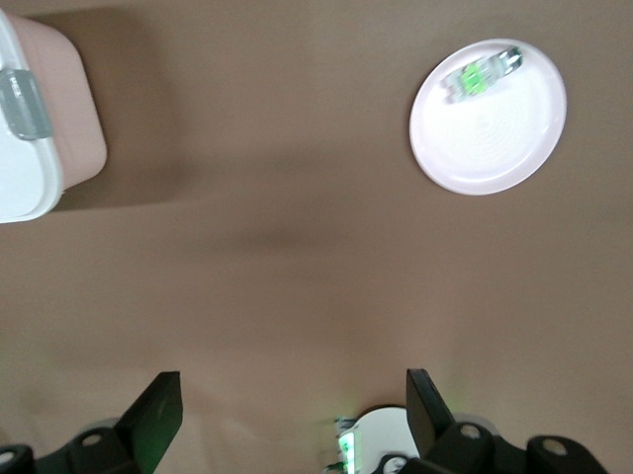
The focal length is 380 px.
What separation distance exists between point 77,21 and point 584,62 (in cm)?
63.5

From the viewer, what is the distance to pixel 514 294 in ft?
1.868

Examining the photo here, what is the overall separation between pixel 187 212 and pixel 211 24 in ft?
0.846

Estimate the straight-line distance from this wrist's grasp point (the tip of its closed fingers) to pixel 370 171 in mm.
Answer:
400

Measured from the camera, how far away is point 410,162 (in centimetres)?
51.5

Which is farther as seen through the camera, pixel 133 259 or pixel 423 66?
pixel 133 259

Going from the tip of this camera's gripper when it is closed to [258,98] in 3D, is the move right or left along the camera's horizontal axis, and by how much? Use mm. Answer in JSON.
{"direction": "left", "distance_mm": 68}

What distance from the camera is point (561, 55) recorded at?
1.486ft

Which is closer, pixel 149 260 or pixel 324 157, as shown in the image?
pixel 324 157

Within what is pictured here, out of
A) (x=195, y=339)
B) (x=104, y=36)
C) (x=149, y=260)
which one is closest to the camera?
(x=104, y=36)

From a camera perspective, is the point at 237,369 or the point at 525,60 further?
the point at 237,369

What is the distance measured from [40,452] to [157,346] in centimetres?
43.0

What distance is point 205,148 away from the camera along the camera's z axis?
1.756ft

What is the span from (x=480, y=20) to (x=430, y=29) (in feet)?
0.188

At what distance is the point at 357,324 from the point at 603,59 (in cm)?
47.5

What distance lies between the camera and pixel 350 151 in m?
0.518

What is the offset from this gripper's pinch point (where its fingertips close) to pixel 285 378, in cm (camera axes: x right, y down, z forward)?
(-4.8, 18.6, 50.5)

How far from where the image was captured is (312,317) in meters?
0.617

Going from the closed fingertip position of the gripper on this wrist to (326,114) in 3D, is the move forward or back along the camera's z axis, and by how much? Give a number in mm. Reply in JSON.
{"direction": "forward", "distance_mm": 340}

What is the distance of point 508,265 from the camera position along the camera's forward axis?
554mm

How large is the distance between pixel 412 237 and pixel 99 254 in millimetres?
494

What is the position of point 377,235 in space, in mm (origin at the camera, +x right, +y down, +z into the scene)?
(85, -4, 557)

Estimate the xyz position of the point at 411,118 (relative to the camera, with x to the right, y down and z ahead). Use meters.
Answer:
(0.117, -0.151, 0.478)

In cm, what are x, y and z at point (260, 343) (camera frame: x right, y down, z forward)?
(-9.8, 17.7, 64.6)

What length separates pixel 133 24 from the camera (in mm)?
487

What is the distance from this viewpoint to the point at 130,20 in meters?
0.485

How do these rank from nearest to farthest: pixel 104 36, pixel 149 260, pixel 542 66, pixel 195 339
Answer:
pixel 542 66, pixel 104 36, pixel 149 260, pixel 195 339
